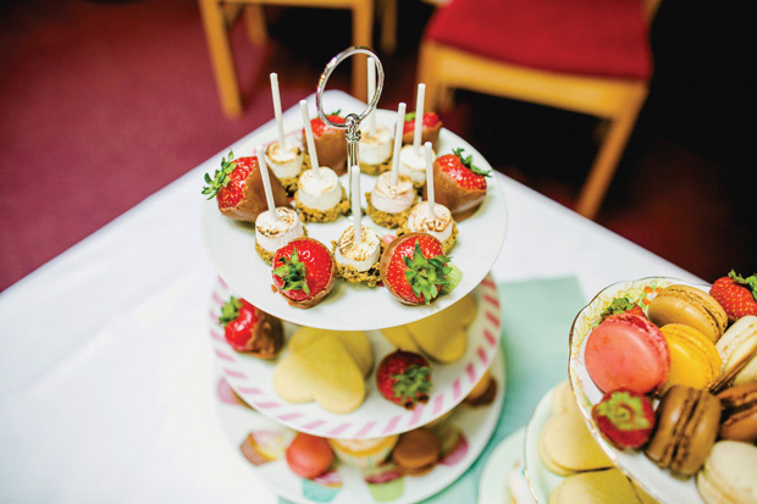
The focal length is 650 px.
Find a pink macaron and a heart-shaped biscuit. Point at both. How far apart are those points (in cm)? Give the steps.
Pink macaron: pixel (626, 354), depth ≈ 31.1 cm
Heart-shaped biscuit: pixel (321, 375), depth ≈ 44.6 cm
Difference in the image plane ≈ 16.1 cm
Depth difference = 44.6 - 31.1 = 13.5 cm
Distance = √(difference in the image plane² + depth difference²) = √(16.1² + 13.5²) = 21.0 cm
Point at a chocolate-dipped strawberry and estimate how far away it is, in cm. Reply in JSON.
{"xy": [242, 188], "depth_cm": 40.0}
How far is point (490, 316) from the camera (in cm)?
50.4
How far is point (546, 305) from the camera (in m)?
0.595
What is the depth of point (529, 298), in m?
0.600
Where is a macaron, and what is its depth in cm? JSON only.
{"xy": [684, 430], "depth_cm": 29.2}
